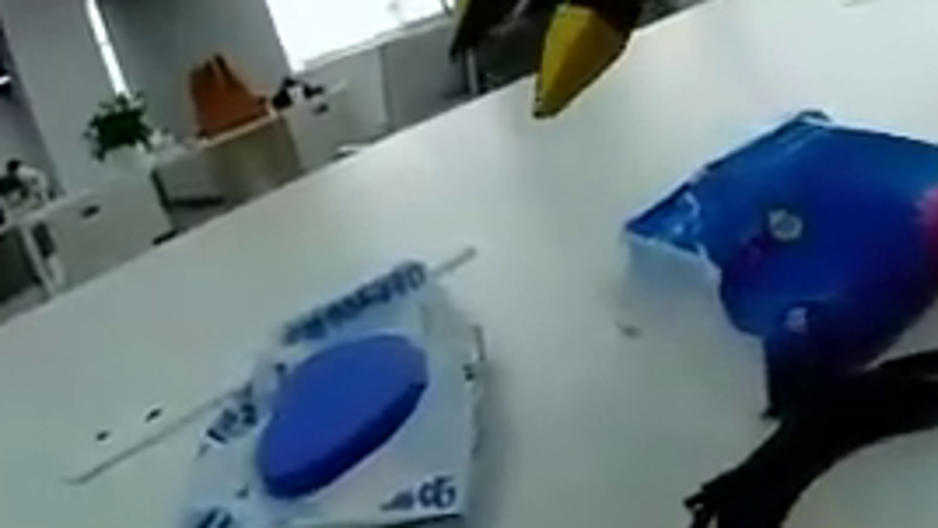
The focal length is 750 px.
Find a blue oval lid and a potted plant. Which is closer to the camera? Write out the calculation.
Blue oval lid: pixel (355, 389), depth ≈ 31.4 cm
Potted plant: pixel (124, 124), depth ≈ 349.3 cm
Comparison: 31.4 < 349.3
Answer: blue oval lid
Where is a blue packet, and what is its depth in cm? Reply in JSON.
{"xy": [831, 229], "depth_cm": 23.9}
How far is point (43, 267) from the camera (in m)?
2.534
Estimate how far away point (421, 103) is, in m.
2.758
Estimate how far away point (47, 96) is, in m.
4.875
